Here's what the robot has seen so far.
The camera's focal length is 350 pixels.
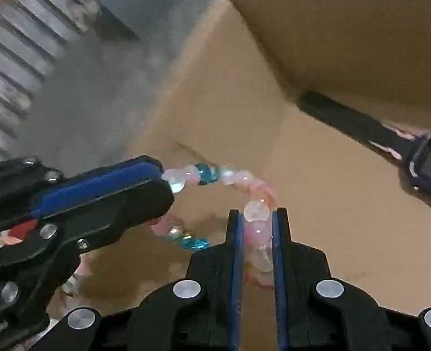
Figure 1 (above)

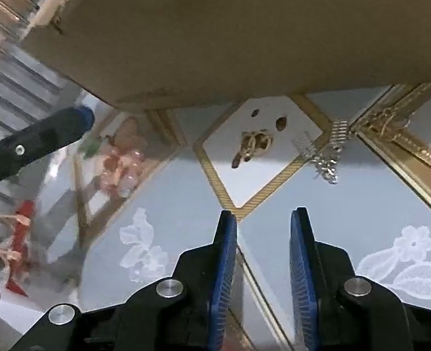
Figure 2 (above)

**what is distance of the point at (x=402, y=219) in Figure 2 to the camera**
About 5.6 inches

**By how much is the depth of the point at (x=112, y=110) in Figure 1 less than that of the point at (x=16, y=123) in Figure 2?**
34.8 inches

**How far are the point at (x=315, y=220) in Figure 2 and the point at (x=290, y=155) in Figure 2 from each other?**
About 1.7 inches

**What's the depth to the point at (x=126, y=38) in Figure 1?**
About 66.2 inches

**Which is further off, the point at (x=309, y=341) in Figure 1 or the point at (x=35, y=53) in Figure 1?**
The point at (x=35, y=53) in Figure 1

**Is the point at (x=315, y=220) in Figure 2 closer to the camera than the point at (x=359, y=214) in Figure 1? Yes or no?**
Yes

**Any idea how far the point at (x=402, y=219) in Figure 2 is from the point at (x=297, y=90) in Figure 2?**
About 4.1 inches

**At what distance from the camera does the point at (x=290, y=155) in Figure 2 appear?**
About 7.8 inches

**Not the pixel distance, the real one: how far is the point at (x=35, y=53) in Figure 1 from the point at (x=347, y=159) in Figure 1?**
About 99.3 inches

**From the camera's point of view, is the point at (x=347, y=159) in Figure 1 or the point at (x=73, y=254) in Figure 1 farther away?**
The point at (x=347, y=159) in Figure 1

